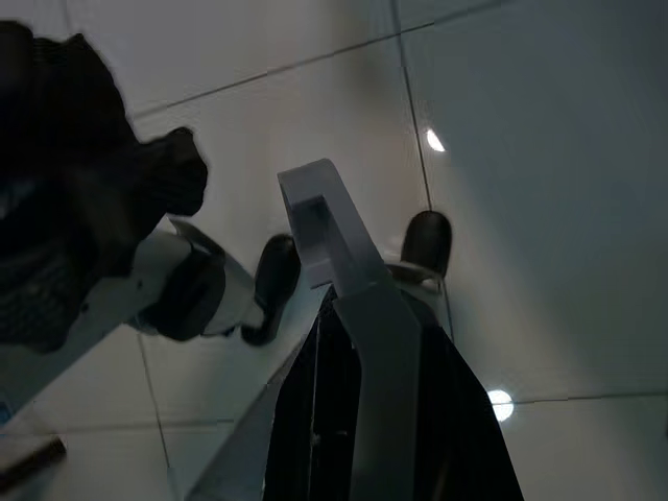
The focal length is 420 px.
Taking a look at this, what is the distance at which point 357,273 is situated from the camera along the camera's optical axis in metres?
0.09

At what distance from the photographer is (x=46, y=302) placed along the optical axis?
5.25 inches

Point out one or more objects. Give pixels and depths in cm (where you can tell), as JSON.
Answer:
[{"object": "pale grey folded strip", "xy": [325, 223], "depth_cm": 11.9}, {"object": "dark trash", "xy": [73, 177]}]

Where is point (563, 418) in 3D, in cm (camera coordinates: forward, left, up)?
(59.2, -32.3, -24.2)

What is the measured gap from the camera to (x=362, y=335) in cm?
7.7

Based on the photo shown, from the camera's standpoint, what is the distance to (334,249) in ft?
0.38

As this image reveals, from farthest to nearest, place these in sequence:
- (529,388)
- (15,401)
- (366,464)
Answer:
(529,388) → (15,401) → (366,464)

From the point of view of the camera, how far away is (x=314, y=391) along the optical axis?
0.07m

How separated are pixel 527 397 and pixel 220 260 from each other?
18.97 inches

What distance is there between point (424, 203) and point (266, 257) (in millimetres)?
253

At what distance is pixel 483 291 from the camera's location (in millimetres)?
602

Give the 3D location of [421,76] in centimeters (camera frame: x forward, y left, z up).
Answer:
(60.9, -12.6, 24.5)

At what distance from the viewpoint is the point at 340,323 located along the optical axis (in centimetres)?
8.2

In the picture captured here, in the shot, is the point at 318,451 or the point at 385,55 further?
the point at 385,55

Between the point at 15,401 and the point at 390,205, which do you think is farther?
the point at 390,205

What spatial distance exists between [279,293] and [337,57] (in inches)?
14.60

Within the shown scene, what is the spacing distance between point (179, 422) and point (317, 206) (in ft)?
2.60

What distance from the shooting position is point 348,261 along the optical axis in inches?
3.97
